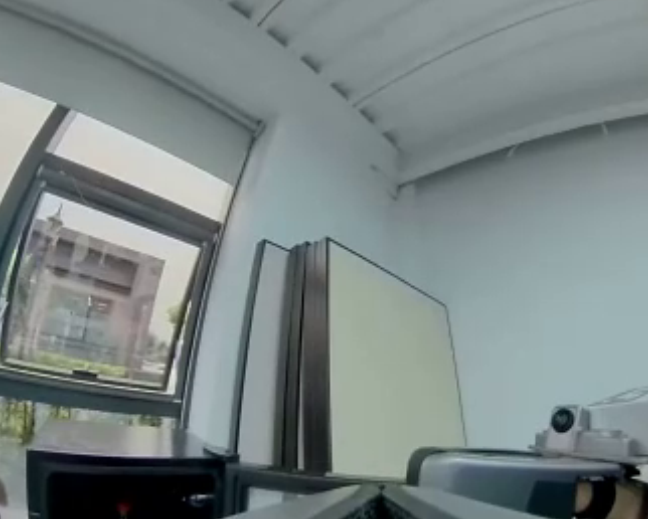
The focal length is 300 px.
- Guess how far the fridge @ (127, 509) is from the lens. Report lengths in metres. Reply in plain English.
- The fridge @ (127, 509) sits 0.478 m from the camera.
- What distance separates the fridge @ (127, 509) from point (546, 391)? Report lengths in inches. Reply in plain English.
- As the crow flies, the fridge @ (127, 509) to point (546, 391) is 63.7 in.
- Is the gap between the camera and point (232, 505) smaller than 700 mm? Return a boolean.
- True
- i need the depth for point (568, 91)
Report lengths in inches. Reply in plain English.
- Point (568, 91) appears at a camera distance of 56.0 in.
